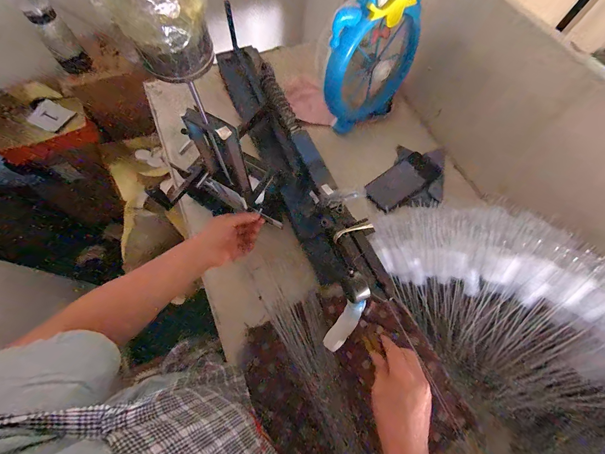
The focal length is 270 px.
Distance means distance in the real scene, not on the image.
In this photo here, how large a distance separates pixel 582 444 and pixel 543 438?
0.132 feet

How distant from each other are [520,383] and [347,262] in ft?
1.041

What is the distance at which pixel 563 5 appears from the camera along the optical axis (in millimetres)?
1487

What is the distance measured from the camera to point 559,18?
1.545m

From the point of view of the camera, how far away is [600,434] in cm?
35.6

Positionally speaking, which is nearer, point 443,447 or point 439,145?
point 443,447

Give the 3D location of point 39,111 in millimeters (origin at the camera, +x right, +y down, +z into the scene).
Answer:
(-894, -393, 911)

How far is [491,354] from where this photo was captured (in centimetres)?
40.7

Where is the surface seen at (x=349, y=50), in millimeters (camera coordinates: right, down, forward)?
(85, -320, 486)

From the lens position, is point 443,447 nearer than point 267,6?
Yes

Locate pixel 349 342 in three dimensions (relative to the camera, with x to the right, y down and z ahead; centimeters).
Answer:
(7.9, 19.4, 44.8)

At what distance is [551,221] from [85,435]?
24.19 inches

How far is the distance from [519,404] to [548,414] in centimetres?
3.4

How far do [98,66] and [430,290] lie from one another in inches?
45.72

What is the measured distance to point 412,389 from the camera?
1.006 feet

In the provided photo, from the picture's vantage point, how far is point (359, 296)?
1.129 feet

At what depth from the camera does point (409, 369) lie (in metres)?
0.321

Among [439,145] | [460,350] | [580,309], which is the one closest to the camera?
[580,309]

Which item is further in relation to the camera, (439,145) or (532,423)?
(439,145)

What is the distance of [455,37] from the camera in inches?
21.38

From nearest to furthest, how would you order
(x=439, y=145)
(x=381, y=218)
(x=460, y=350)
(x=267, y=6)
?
(x=460, y=350), (x=381, y=218), (x=439, y=145), (x=267, y=6)

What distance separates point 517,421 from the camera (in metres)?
0.398

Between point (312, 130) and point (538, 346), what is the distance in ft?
1.893
